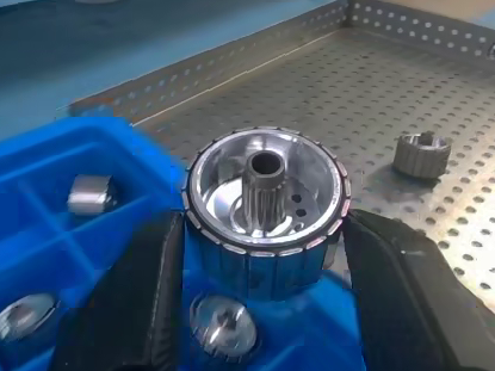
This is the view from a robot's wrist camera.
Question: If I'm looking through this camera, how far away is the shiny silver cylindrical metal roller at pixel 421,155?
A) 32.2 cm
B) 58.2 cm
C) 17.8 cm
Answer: A) 32.2 cm

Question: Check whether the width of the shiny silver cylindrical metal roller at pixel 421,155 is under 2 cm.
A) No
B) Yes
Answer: A) No

